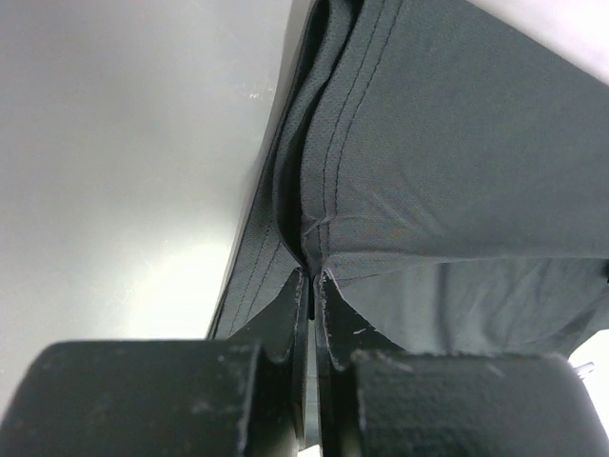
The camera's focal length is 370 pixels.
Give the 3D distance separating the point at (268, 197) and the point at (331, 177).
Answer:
It's about 2.8 centimetres.
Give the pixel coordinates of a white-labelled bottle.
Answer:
The camera can't see the white-labelled bottle from here.
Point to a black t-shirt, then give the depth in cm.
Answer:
(447, 143), 17.5 centimetres
